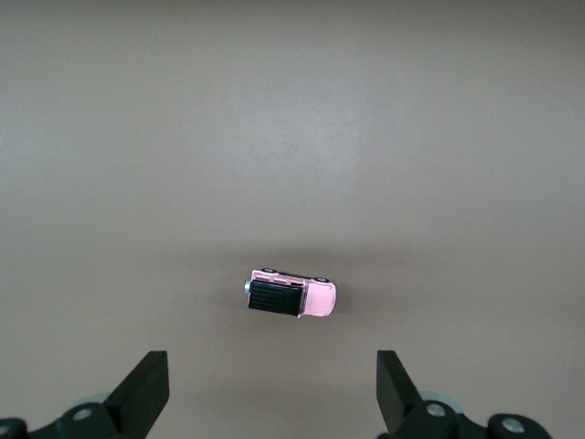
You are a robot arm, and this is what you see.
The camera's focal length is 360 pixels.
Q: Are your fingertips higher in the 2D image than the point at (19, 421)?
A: yes
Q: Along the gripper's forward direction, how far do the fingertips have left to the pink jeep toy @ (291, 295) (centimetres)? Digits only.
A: 31.8
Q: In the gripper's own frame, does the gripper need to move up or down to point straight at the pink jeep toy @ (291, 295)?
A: down
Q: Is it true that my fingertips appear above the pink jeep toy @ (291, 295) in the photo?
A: no
